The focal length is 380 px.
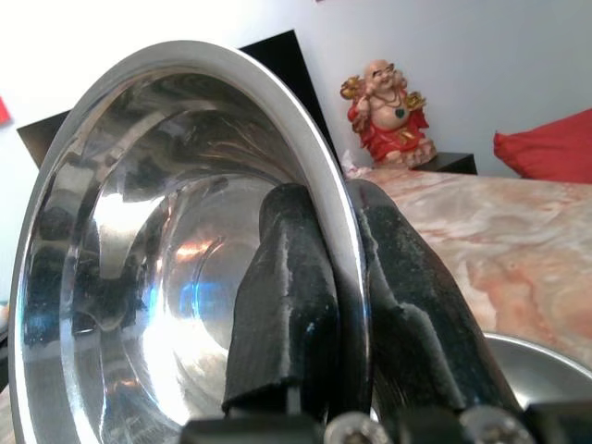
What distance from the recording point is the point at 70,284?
15.3 centimetres

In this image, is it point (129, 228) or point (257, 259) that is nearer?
point (257, 259)

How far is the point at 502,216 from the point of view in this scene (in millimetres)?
506

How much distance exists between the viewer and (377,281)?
2.31 inches

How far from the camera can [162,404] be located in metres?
0.140

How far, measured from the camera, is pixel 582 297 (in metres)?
0.320

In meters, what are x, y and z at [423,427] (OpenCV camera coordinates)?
(0.019, 0.031, 0.054)

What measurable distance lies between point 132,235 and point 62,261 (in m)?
0.029

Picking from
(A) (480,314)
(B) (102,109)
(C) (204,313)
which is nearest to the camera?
(B) (102,109)

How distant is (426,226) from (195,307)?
0.488m

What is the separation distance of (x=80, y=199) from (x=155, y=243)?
0.034m

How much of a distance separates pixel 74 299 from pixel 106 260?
0.020m

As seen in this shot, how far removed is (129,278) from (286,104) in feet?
0.385

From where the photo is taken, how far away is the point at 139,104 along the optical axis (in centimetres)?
12.2

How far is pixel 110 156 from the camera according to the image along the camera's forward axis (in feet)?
0.465

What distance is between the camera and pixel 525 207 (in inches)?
19.91

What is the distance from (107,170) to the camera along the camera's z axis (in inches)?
5.71

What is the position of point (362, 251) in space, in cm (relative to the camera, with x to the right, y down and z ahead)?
(1.1, 0.6, 6.2)

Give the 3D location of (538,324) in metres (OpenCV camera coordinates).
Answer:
(0.206, 0.090, 0.309)

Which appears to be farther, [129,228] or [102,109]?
[129,228]

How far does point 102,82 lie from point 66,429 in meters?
0.124

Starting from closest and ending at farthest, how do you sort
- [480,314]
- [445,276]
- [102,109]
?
[445,276] → [102,109] → [480,314]

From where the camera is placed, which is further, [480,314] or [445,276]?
[480,314]
